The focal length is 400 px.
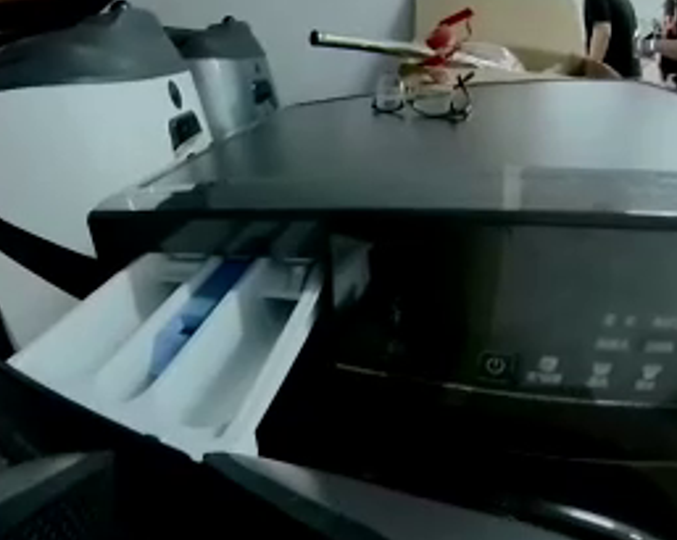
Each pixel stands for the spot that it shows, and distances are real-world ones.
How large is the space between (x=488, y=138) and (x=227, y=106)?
956mm

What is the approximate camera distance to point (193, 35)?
1.02 meters

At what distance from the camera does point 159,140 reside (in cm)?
55.5

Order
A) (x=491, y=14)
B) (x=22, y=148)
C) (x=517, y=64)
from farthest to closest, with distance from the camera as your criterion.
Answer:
(x=491, y=14)
(x=517, y=64)
(x=22, y=148)

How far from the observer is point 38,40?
0.39 metres

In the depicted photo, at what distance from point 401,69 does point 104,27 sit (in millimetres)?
654

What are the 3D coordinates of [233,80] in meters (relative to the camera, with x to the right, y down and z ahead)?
(-0.276, -0.561, 1.083)

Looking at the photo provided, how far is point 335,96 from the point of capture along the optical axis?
156.1cm

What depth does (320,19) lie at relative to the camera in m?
1.41

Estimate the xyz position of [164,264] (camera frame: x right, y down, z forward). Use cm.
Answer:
(-11.8, -0.3, 25.9)

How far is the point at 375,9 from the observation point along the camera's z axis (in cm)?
138.3

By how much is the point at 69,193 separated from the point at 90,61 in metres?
0.19

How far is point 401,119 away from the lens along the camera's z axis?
0.43 meters

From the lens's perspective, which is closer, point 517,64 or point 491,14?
point 517,64

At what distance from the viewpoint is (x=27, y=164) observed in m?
0.41

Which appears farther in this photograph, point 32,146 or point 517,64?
point 517,64

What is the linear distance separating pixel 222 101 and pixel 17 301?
812 mm
